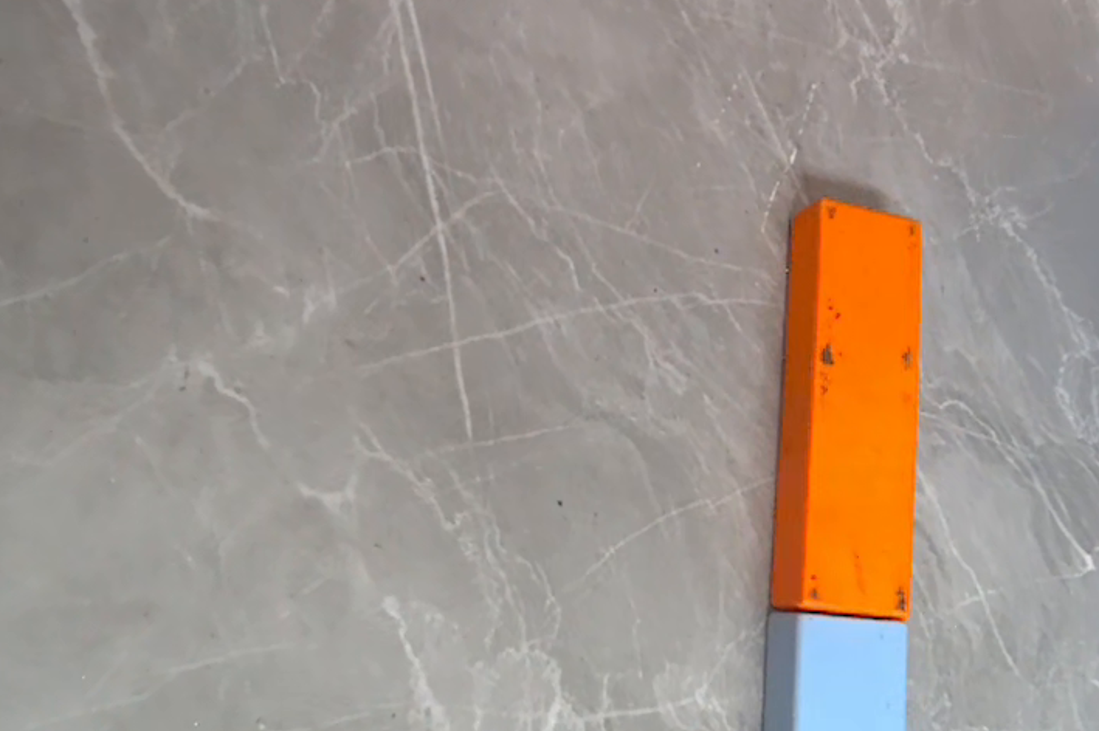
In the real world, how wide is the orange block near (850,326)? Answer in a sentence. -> The orange block near (850,326) is roughly 1.3 in across.
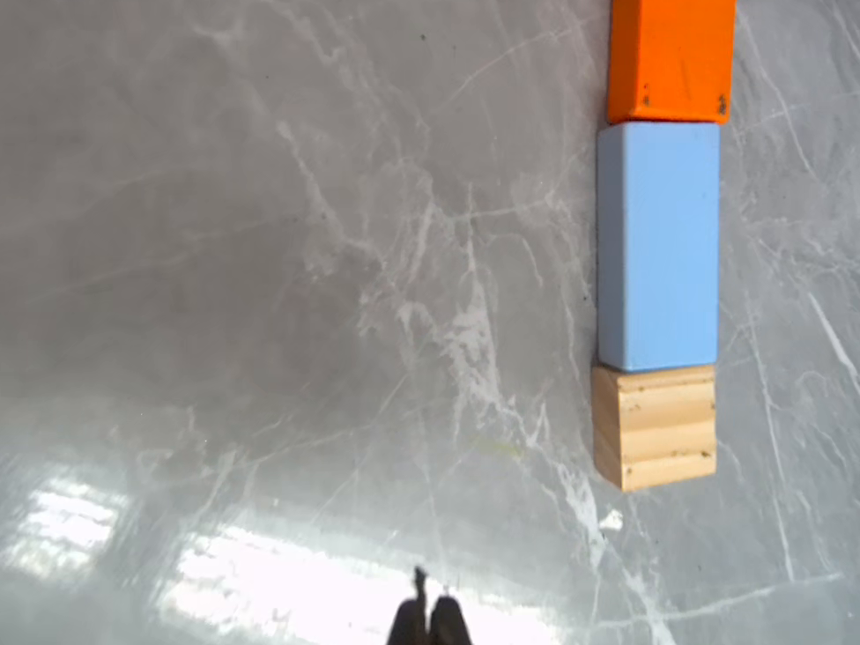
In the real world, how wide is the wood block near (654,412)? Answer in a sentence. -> The wood block near (654,412) is roughly 1.3 in across.
